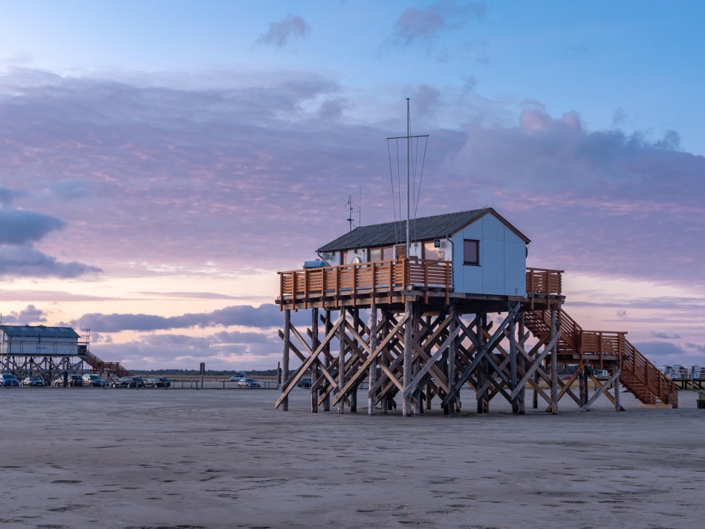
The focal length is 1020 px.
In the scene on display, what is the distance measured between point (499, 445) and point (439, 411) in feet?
70.9

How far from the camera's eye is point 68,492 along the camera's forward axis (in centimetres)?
1786

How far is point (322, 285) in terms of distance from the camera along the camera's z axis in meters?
47.0

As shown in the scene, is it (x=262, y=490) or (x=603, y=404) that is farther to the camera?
(x=603, y=404)

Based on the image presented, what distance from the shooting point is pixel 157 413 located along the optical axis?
48.7 metres

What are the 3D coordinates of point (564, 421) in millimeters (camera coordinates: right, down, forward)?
(8429, 6260, 40523)

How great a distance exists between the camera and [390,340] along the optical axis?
44.4 meters

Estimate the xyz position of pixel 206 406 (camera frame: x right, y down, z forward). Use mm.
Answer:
(-8169, 7955, 57670)

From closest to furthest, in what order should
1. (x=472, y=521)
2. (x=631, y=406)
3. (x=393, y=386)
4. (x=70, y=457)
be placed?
(x=472, y=521) → (x=70, y=457) → (x=393, y=386) → (x=631, y=406)

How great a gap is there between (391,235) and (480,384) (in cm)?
817

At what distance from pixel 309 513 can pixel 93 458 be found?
32.2 feet

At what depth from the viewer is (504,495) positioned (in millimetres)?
17425

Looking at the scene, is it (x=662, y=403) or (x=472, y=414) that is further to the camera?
(x=662, y=403)

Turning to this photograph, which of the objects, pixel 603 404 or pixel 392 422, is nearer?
pixel 392 422

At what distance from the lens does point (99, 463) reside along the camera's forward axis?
22751 mm

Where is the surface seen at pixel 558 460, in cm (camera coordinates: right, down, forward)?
(476, 453, 2355)

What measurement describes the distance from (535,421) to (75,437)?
59.7ft

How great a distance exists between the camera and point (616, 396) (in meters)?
50.8

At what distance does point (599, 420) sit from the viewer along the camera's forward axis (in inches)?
1647

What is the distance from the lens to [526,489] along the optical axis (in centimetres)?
1820

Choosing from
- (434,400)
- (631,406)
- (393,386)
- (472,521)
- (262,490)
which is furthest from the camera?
(434,400)

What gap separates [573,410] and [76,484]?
3715cm

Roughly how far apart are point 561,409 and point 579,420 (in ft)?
43.4
